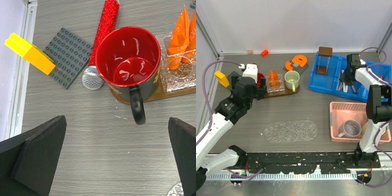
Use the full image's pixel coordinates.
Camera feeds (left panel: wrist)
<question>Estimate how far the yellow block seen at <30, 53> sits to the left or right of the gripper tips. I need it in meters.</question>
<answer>0.184 m left</answer>
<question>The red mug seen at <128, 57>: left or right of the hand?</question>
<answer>right</answer>
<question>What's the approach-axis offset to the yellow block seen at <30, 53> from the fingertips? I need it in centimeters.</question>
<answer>22.9 cm</answer>
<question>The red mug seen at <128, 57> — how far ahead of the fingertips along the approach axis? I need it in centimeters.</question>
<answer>22.3 cm</answer>
